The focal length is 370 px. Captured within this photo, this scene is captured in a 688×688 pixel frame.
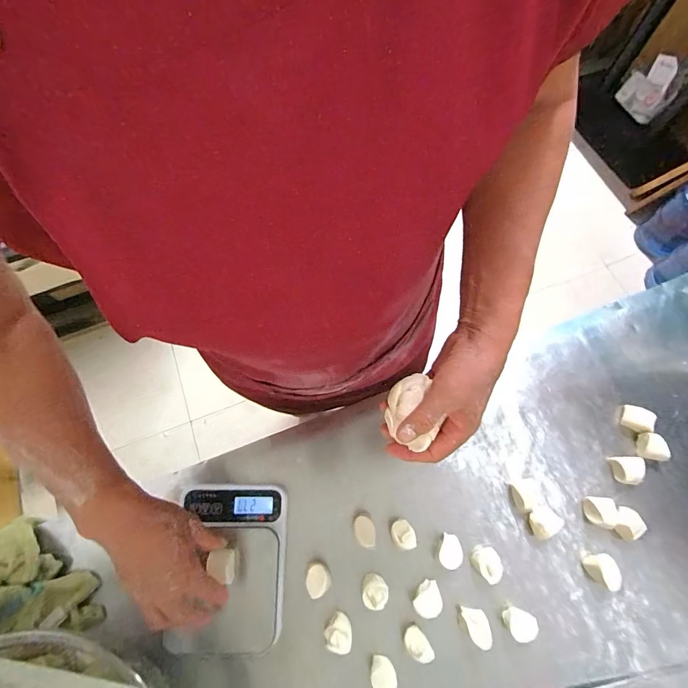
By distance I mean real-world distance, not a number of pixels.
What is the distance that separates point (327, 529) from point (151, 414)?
99.1cm

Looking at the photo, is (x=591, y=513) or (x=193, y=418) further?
(x=193, y=418)

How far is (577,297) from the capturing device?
1660mm

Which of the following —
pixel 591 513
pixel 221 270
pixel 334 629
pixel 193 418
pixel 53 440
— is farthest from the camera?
pixel 193 418

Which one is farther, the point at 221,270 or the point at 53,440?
the point at 53,440

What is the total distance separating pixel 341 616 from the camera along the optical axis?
0.48 metres

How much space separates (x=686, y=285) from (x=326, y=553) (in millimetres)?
764

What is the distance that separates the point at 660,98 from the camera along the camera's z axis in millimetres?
1611

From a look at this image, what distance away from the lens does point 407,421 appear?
34.1 centimetres

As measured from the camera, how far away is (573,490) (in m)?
0.54

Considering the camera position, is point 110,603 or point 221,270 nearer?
point 221,270

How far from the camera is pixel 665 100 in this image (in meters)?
1.60

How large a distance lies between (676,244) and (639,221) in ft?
0.75

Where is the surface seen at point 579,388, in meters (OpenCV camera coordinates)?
(0.377, 0.072, 0.588)

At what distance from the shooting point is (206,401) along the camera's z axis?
4.472 feet

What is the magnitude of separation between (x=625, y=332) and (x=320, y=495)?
0.58 m

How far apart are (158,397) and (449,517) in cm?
114.1

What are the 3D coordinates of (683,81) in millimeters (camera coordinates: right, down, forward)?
(1432, -1109, 1551)

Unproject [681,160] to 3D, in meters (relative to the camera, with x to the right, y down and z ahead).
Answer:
(1.466, -0.800, 1.598)

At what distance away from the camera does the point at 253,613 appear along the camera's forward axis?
1.633ft

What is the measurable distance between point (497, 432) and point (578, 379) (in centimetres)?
16.3

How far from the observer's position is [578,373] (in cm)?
59.6

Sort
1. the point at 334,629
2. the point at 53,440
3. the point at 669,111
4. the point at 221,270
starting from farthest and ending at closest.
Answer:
the point at 669,111
the point at 334,629
the point at 53,440
the point at 221,270
